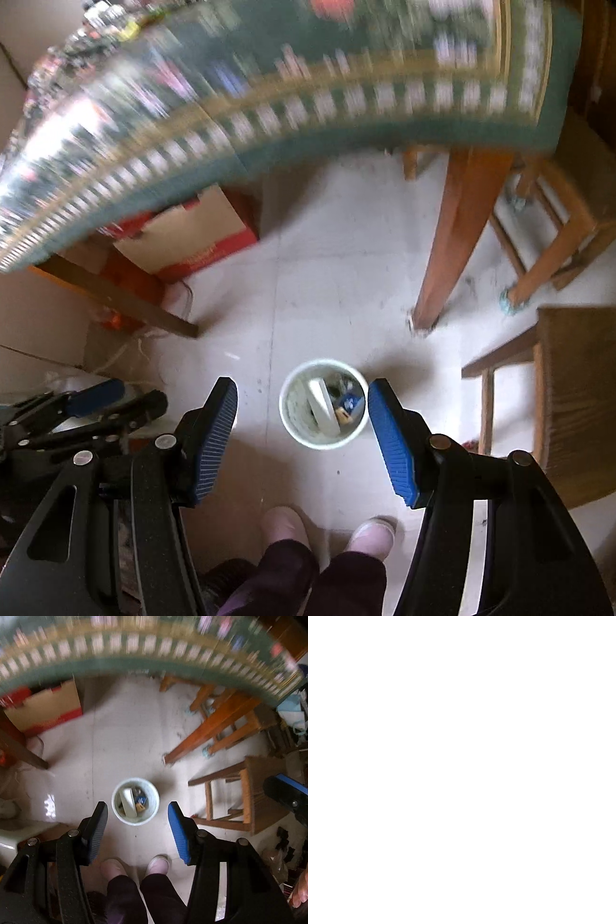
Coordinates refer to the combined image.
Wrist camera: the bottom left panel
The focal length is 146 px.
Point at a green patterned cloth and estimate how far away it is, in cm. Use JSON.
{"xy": [138, 651], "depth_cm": 11.6}
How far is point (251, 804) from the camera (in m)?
0.324
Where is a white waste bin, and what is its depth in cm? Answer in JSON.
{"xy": [115, 808], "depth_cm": 52.3}
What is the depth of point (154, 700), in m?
0.871
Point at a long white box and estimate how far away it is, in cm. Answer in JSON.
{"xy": [128, 803], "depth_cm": 60.3}
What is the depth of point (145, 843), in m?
0.668
